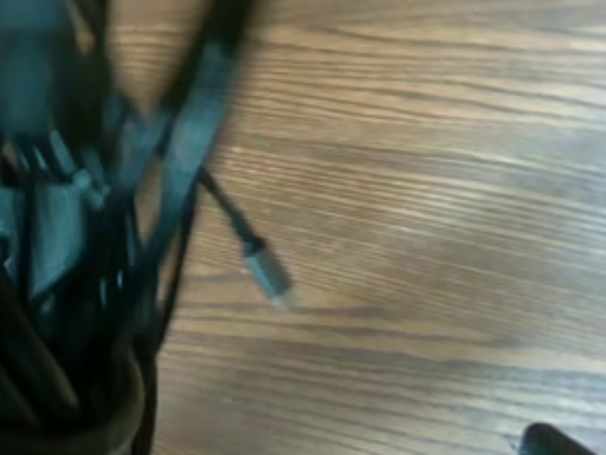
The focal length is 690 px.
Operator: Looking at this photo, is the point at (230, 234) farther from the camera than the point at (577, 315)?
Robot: Yes
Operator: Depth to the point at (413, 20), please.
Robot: 40.2 centimeters from the camera.
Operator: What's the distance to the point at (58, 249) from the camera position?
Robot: I'd say 12.8 centimeters.
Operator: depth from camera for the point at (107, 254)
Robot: 13.0 centimeters from the camera.
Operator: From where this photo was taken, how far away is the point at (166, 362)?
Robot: Roughly 47.5 centimeters.
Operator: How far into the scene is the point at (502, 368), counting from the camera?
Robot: I'd estimate 36.4 centimeters.
